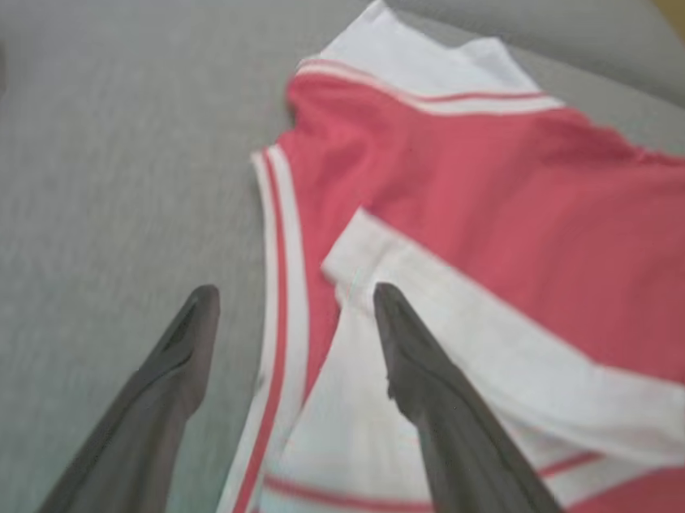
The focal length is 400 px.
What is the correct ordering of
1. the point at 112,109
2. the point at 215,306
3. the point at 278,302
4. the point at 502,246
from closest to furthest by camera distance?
the point at 215,306 → the point at 278,302 → the point at 112,109 → the point at 502,246

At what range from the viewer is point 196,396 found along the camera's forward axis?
3.11 inches

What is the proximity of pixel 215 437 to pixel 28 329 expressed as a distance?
0.065 meters

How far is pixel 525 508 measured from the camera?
0.057 meters

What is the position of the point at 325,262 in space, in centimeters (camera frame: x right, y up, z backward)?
(-0.6, -0.2, -14.4)

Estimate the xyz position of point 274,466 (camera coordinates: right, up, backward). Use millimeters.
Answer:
(-20, -61, -112)

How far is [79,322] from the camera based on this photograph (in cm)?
11.3

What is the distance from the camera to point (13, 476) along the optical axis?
9.1 centimetres

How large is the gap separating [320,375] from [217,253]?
0.056 meters

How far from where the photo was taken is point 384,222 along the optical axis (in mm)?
163

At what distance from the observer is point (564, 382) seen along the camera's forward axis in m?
0.150

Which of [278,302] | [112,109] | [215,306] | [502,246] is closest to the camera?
[215,306]

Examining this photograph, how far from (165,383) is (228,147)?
0.393ft

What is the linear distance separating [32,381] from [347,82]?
18.0 centimetres

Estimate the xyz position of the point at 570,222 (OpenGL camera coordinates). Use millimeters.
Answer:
(111, 17, -207)

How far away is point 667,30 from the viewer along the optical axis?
2.009 feet

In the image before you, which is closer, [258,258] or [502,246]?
[258,258]

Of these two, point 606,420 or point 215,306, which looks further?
point 606,420

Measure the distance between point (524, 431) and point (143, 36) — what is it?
241mm

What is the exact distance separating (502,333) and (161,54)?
197 millimetres

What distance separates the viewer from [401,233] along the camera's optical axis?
0.164 metres

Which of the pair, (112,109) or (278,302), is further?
(112,109)

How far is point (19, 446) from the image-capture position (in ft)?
0.309
